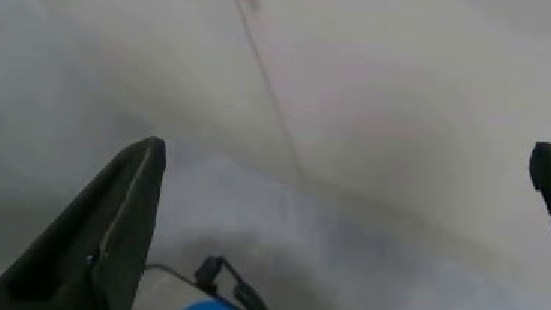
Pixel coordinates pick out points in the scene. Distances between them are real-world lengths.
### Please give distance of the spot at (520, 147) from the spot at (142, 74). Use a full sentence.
The distance from the spot at (520, 147) to the spot at (142, 74) is 53.8 cm.

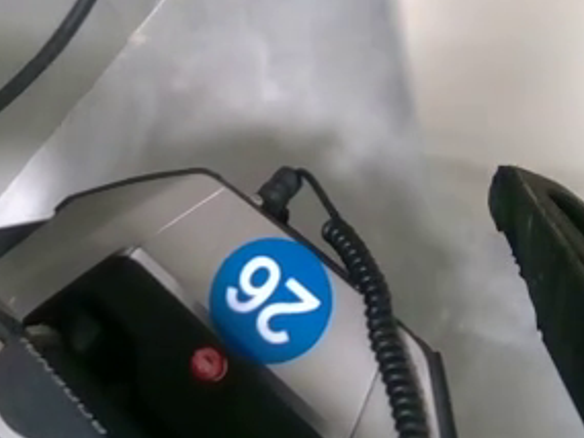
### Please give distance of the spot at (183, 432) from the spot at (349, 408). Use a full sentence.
The distance from the spot at (183, 432) to the spot at (349, 408) is 13.4 cm.

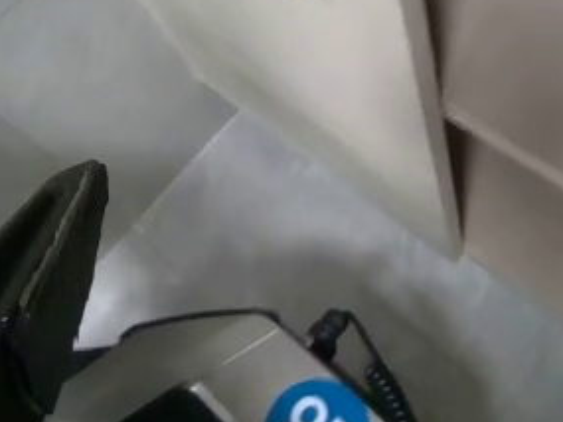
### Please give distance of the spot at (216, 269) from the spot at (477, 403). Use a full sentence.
The distance from the spot at (216, 269) to the spot at (477, 403) is 38.4 cm.

